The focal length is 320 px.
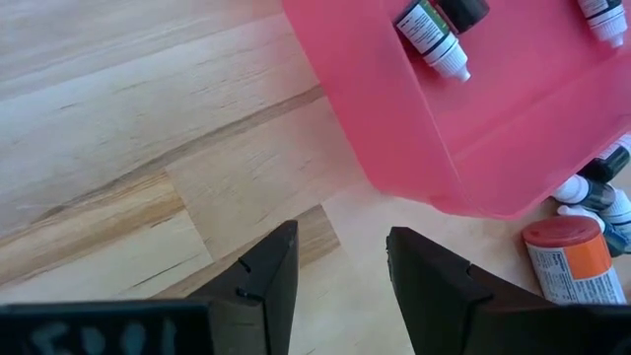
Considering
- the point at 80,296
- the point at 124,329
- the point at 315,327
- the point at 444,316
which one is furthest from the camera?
the point at 315,327

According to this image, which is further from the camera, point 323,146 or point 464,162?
point 464,162

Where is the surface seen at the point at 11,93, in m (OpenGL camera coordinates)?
(-0.111, 0.032, -0.114)

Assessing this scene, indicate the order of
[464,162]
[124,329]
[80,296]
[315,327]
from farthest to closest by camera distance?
[464,162], [315,327], [80,296], [124,329]

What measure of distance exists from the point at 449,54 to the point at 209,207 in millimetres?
133

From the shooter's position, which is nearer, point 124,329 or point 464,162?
point 124,329

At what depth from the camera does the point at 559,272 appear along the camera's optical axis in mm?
166

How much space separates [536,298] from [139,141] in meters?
0.136

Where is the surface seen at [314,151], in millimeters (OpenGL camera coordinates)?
(-2, 14, -150)

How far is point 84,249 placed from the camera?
0.118m

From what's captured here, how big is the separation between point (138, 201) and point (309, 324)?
9.0 cm

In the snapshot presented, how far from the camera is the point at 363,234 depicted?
0.509 ft

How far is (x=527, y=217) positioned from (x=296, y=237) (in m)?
0.163

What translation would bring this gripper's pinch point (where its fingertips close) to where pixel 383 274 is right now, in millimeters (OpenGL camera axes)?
(22, -27, -47)

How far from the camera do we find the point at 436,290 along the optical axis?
7.3 centimetres

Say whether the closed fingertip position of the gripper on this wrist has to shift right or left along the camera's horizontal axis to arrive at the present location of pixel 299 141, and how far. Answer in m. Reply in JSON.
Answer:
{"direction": "left", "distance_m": 0.019}

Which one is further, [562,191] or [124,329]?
[562,191]

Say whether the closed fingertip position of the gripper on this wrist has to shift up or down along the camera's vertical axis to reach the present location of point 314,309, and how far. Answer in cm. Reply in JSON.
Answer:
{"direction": "down", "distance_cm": 3.9}

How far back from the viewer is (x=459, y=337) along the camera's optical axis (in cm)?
6.4

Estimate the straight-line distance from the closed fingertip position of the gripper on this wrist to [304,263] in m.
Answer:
0.043

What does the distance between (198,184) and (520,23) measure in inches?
8.35

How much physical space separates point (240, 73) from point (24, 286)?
0.113 m

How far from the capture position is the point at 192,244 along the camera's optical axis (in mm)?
130

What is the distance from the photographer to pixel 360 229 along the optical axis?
0.507ft

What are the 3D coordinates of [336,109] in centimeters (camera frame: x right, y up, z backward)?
(0.9, 3.3, -15.1)

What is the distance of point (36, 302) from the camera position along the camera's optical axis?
11.3 centimetres

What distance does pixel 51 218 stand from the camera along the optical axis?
0.115 m
